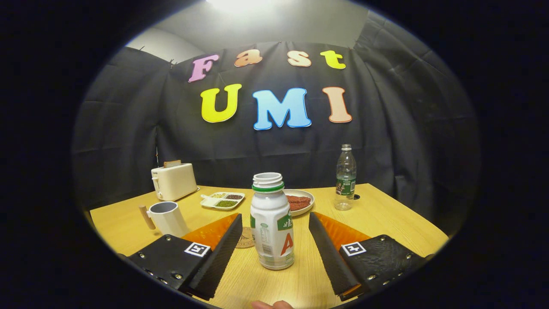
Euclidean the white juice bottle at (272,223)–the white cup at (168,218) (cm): 22.4
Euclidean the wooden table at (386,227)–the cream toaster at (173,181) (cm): 78.2
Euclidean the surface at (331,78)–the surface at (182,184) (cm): 118.2
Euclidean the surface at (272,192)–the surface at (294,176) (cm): 70.0
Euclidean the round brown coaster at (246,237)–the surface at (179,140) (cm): 101.5
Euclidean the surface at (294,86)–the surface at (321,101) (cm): 21.4
